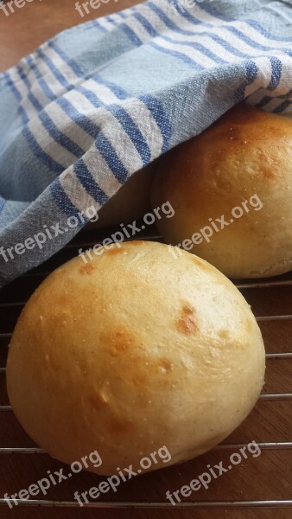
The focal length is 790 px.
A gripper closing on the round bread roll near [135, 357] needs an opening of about 0.098 m.
